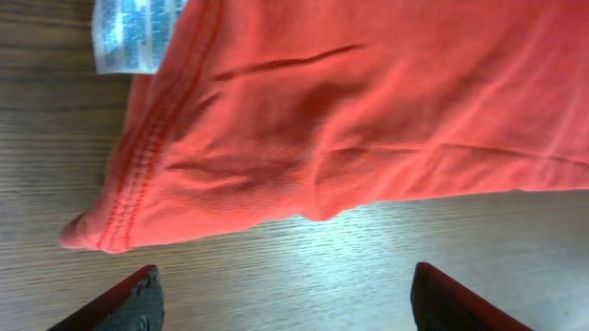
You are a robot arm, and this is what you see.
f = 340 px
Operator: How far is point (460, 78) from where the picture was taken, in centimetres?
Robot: 17
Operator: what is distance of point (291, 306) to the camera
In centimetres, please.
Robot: 20
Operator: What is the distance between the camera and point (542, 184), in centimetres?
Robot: 23
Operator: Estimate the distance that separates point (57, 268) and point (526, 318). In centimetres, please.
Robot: 40
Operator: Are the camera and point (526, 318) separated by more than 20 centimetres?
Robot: Yes.
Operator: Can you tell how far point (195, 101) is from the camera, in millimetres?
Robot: 115
